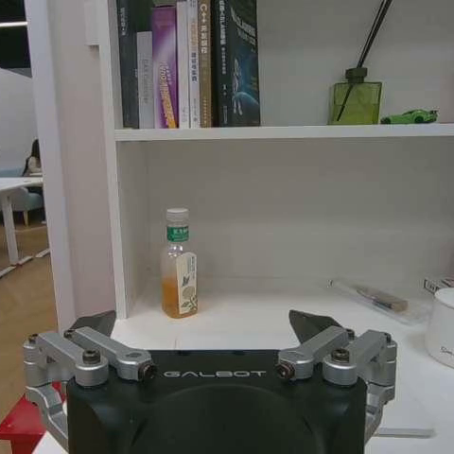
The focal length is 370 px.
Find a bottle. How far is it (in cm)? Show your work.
Location: (179, 262)
Endpoints: (177, 208), (179, 317)
Size in pixels = sqrt((179 - 177)^2 + (317 - 208)^2) = 109 px
Real size ≈ 20.3 cm
Distance from the camera = focal length * real size / size in pixels = 370 * 20.3 / 109 = 68.9 cm
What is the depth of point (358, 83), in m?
0.742
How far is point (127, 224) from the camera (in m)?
0.702
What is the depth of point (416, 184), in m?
0.812
